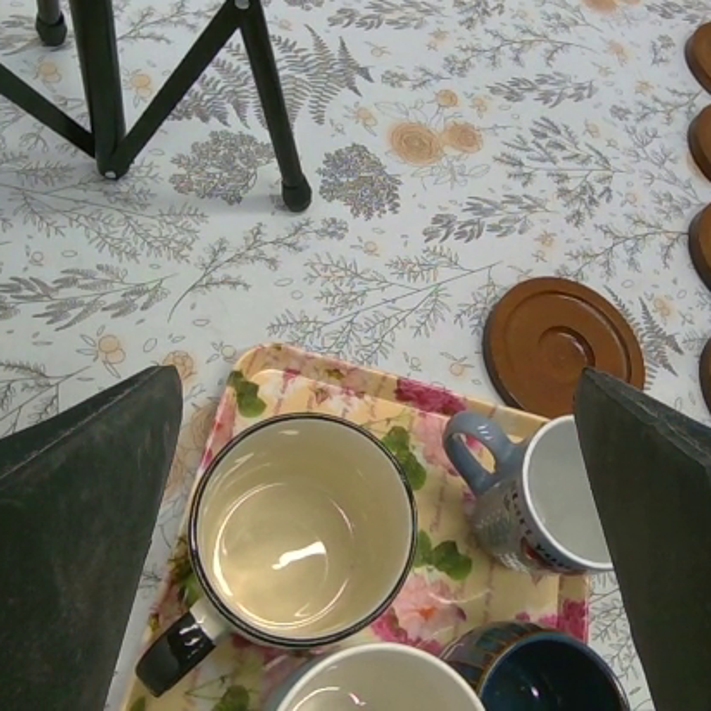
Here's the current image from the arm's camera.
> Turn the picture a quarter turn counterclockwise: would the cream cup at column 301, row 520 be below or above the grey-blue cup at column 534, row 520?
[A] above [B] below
B
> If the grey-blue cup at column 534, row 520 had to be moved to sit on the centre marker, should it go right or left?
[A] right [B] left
B
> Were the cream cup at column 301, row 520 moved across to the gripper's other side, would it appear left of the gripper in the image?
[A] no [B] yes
A
